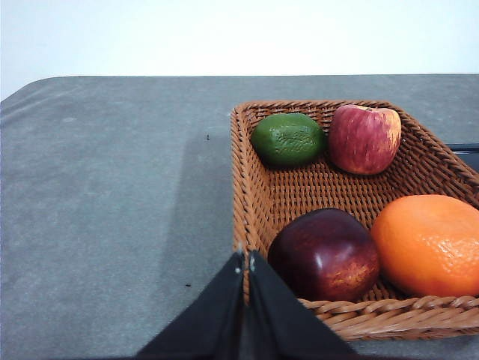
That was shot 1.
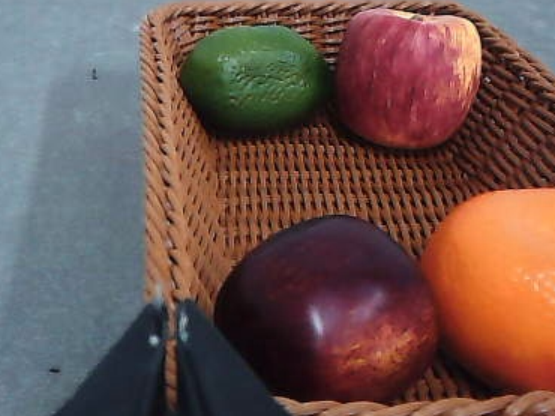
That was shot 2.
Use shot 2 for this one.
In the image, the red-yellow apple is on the right.
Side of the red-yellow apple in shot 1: right.
